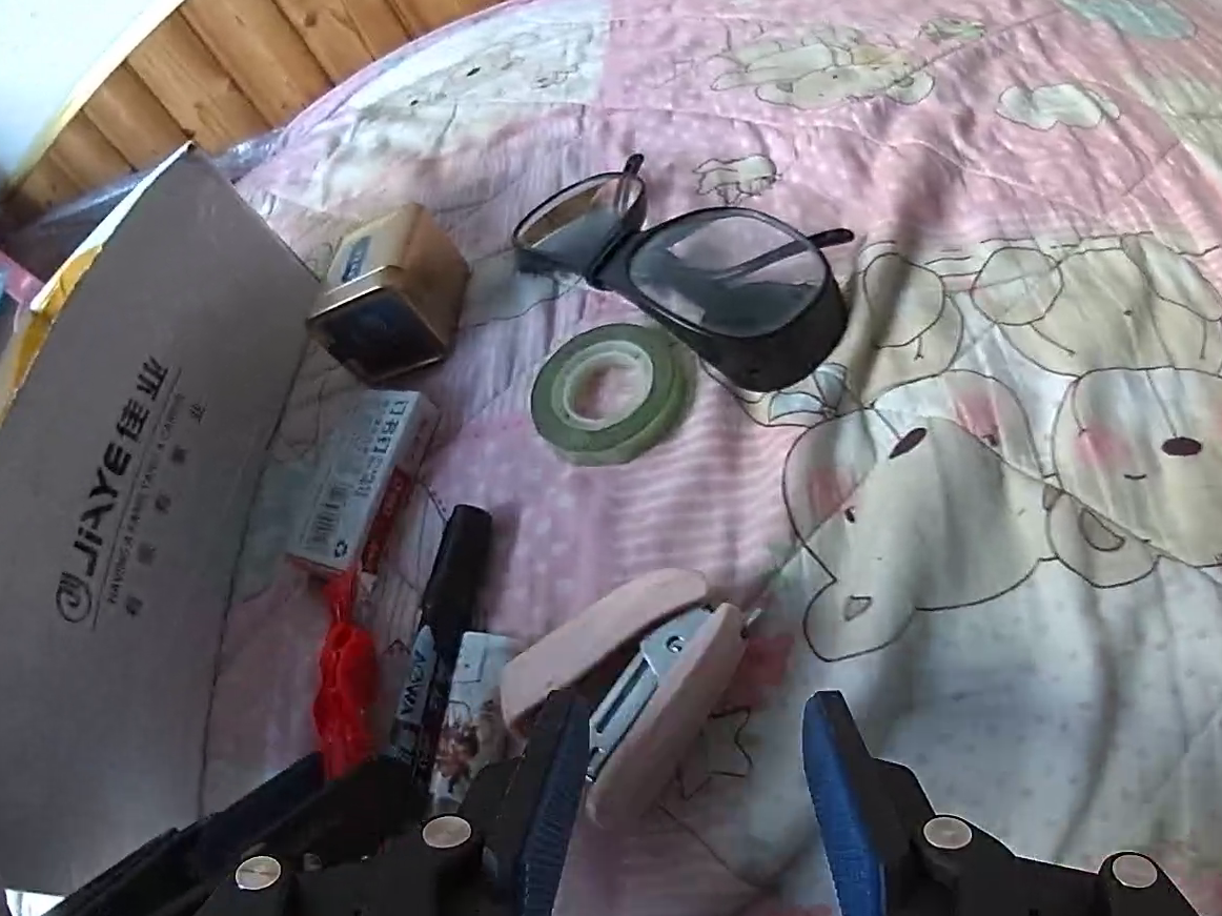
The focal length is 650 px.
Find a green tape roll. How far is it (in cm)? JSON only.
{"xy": [635, 349], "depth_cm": 19.9}
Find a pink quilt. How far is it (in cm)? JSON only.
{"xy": [1144, 515], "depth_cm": 14.0}
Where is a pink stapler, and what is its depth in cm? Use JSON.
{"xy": [688, 649], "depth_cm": 14.5}
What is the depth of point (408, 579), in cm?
19.7
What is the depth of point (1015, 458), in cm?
15.7
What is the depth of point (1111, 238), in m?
0.176
